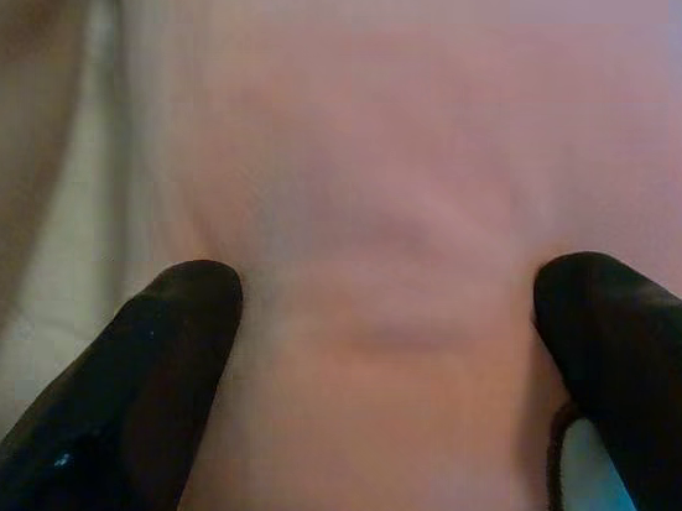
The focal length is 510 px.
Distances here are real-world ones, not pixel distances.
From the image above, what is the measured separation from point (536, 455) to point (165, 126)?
9.7 cm

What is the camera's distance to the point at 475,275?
95mm

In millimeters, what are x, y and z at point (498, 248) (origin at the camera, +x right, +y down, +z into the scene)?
(30, -1, 97)

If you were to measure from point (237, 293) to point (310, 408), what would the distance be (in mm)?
25

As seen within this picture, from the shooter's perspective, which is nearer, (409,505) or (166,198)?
(409,505)

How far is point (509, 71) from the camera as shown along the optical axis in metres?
0.100

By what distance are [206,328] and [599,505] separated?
6.9 cm

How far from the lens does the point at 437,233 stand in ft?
0.310

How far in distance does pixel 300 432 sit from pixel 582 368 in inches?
1.93

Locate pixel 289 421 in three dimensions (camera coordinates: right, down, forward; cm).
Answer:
(-0.9, 2.9, 8.8)

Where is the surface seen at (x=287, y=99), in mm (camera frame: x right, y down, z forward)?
(-11, -31, 100)

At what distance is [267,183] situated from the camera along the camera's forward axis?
0.329 ft

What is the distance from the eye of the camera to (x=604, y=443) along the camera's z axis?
0.080 m

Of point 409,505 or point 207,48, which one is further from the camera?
point 207,48

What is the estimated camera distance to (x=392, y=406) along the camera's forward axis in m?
0.088

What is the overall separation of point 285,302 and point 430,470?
0.127 feet

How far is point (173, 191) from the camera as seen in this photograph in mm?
107

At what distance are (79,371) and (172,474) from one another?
2.1 centimetres

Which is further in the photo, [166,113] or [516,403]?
[166,113]

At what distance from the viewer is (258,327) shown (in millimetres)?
97

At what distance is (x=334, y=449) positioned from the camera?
8.6 cm
